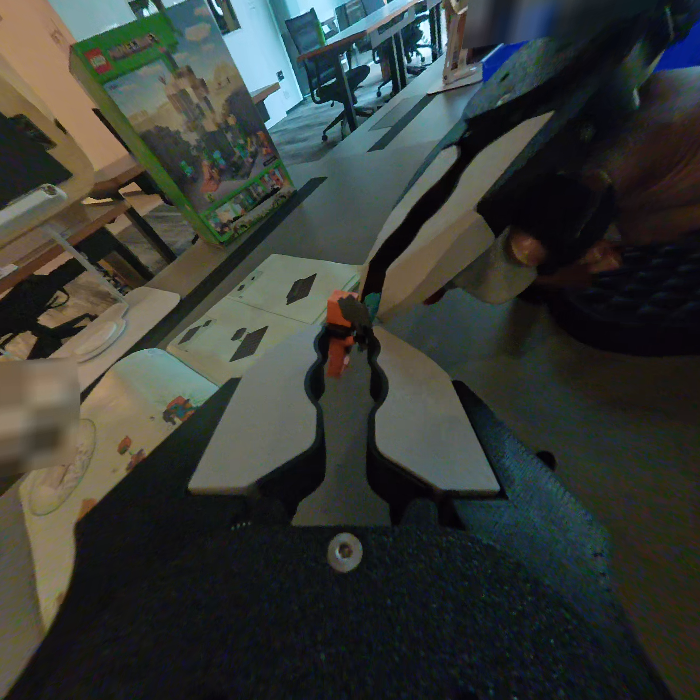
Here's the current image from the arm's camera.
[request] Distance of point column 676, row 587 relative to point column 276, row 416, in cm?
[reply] 18.5
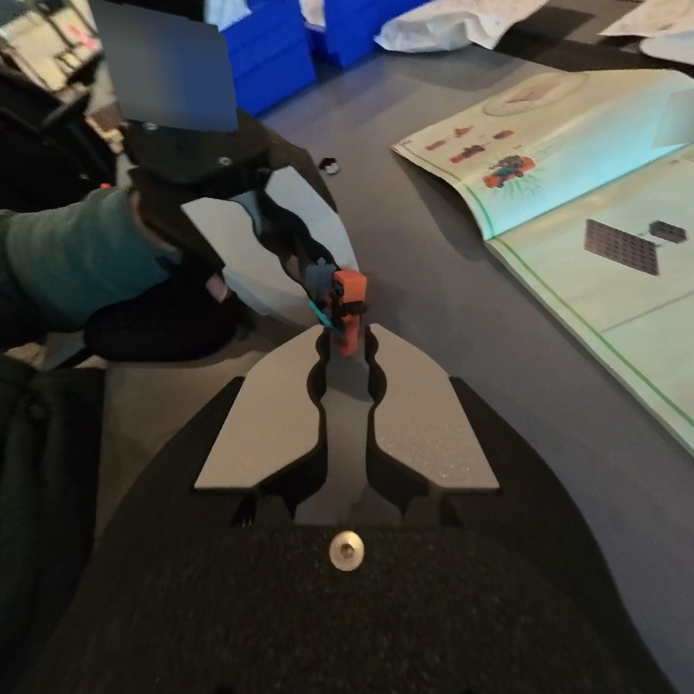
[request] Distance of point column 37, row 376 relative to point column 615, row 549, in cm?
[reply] 40.5
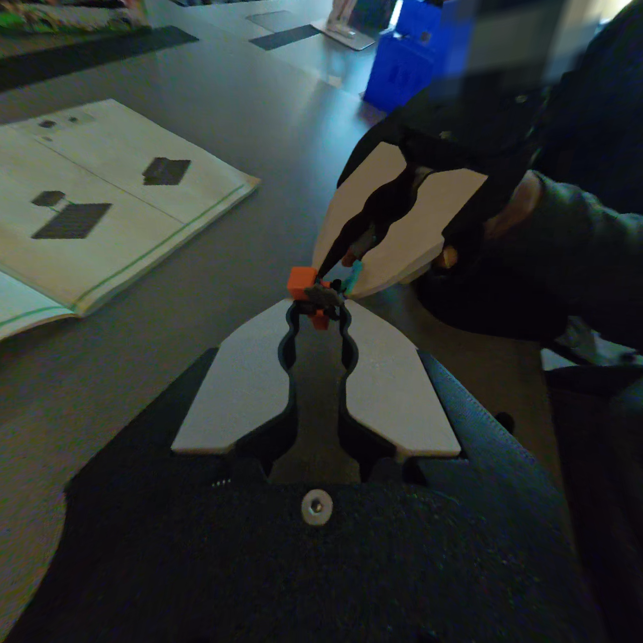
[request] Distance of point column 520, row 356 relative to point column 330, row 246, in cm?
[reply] 23.3
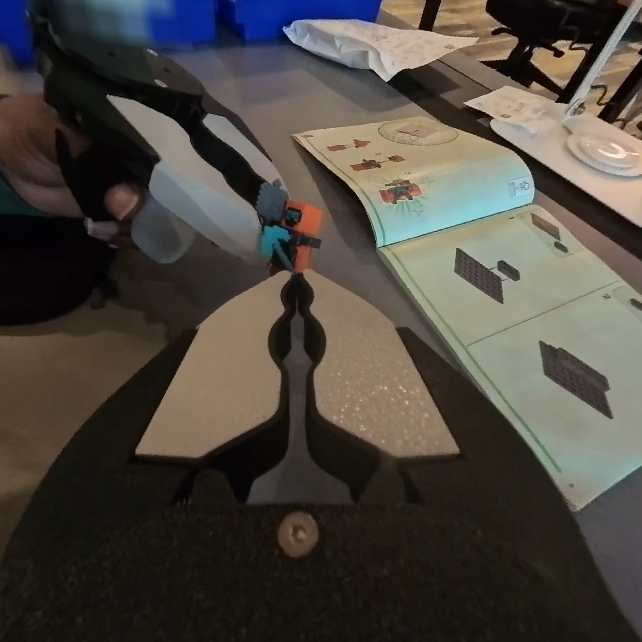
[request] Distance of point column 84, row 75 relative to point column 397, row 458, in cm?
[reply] 18.0
